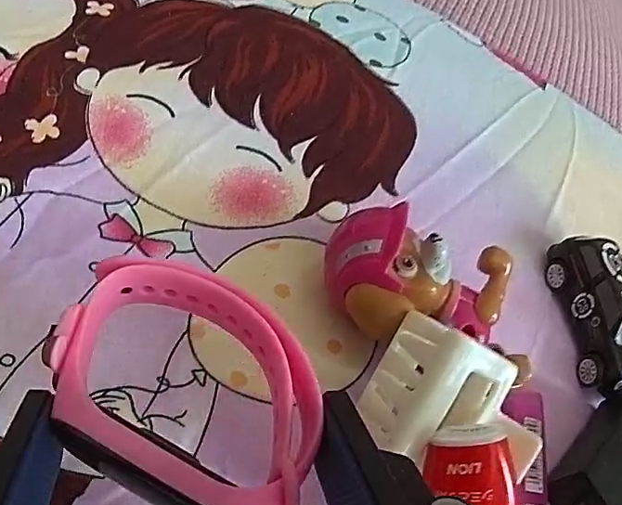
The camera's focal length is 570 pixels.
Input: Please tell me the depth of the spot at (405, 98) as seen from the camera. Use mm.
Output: The spot at (405, 98) sits about 268 millimeters away.
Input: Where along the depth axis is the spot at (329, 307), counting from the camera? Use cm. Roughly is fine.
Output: Roughly 19 centimeters from the viewpoint.
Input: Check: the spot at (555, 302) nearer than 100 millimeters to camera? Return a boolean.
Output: false
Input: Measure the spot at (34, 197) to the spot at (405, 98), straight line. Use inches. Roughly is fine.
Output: Close to 7 inches.
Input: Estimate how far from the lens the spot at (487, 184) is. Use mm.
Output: Looks like 253 millimeters.
